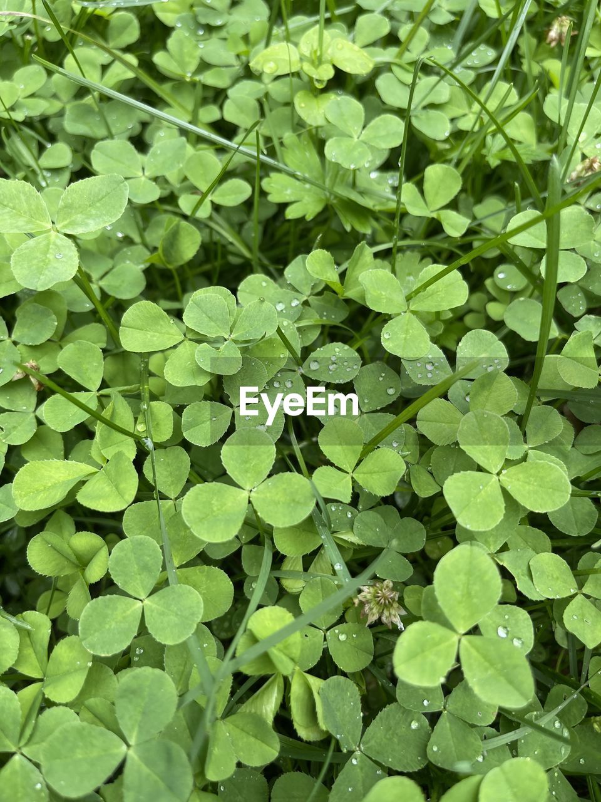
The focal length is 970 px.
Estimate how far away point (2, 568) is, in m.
0.252
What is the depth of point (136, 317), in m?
0.237
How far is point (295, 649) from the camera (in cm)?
21.0
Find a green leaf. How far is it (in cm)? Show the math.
Pixel: (466, 586)
Edge pixels: (465, 631), (468, 543)
Size in pixels = √((468 - 465)² + (631 - 543)²) = 88 px
Physical size ≈ 1.8 cm
Distance from the camera = focal length × physical size / size in pixels = 970 × 1.8 / 88 = 19.8 cm
